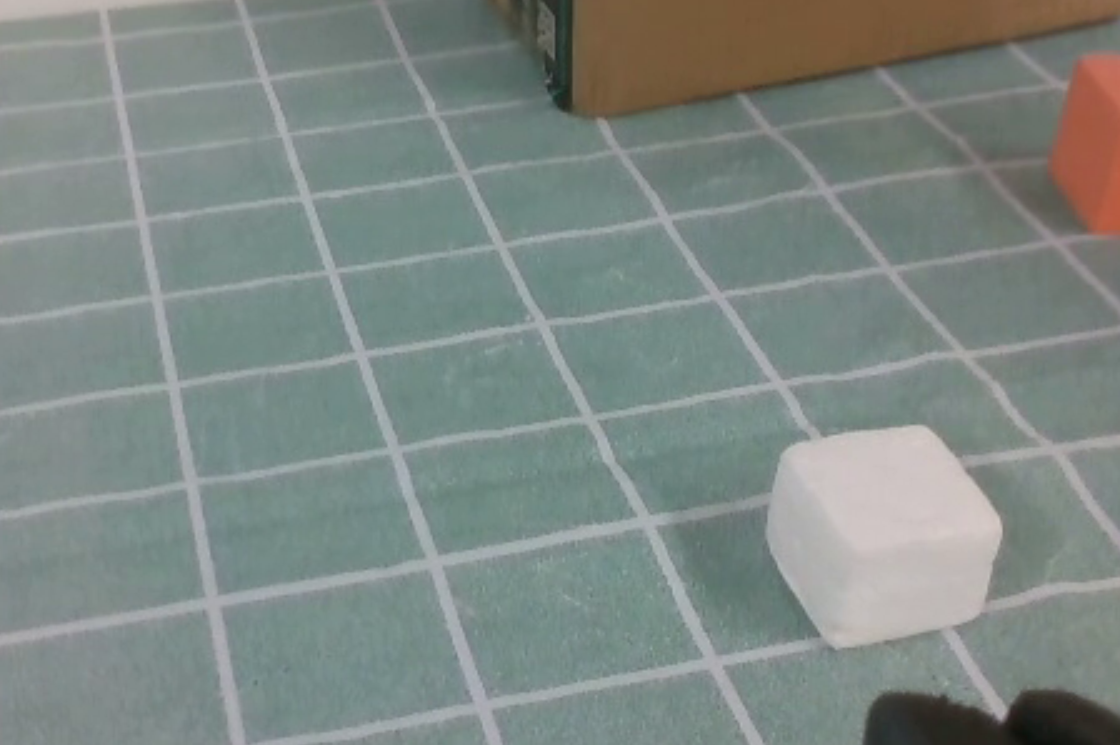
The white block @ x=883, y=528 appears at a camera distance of 30.5 cm.
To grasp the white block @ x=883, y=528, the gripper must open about 4.6 cm.
